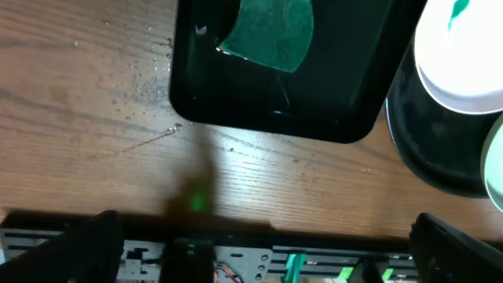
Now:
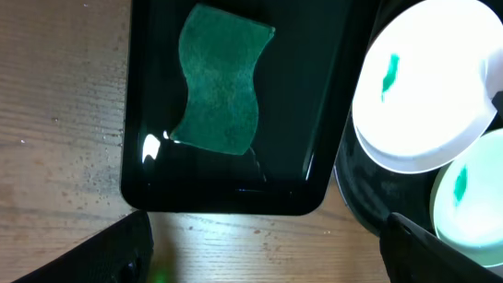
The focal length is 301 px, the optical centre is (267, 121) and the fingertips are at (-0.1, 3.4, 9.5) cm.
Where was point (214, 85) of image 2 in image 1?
out of view
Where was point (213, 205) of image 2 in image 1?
[257, 122]
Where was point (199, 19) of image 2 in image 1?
out of view
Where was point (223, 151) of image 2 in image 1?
[273, 66]
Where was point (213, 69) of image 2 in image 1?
out of view
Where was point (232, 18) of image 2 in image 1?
out of view
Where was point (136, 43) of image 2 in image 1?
out of view
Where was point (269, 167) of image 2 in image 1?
[316, 91]
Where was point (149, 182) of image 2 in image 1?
[194, 95]
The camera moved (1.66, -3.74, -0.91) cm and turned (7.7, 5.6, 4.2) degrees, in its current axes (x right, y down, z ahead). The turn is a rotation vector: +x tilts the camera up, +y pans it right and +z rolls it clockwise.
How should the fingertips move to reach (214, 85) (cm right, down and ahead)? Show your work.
In image 1: out of view, so can't triangulate
Depth ≈ 24.3 cm
Right of the camera = (x - centre x) × depth / focal length = (214 - 267) × 24.3 / 301 = -4.3 cm
Down from the camera = (y - centre y) × depth / focal length = (85 - 121) × 24.3 / 301 = -2.9 cm
Offset = (right, down, depth) - fingertips = (-4.3, -2.9, 24.3) - (-0.1, 3.4, 9.5) = (-4.2, -6.3, 14.8) cm
Would closing now pinch that exact spot? no
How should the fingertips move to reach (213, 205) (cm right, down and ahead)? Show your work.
In image 1: (257, 122)
Lens distortion: small
Corrected for the turn = (257, 122) rotated by (-7.7, -5.6, -4.2) degrees = (229, 165)
Disparity in y = 165 - 205 = -40 px
Pixels from centre = 165 - 121 = 44 px
Depth = (focal length × move down - pixels from centre × move ahead) / disparity = (301 × (-3.74) - 44 × (-0.91)) / (-40) = (-1125.74 - (-40.04)) / (-40) = -1085.7 / (-40) = 27.1 cm
Right of the camera = (x - centre x) × depth / focal length = (213 - 267) × 27.1 / 301 = -4.9 cm
Down from the camera = (y - centre y) × depth / focal length = (205 - 121) × 27.1 / 301 = 7.6 cm
Offset = (right, down, depth) - fingertips = (-4.9, 7.6, 27.1) - (-0.1, 3.4, 9.5) = (-4.8, 4.2, 17.6) cm
Would closing now pinch that exact spot? no
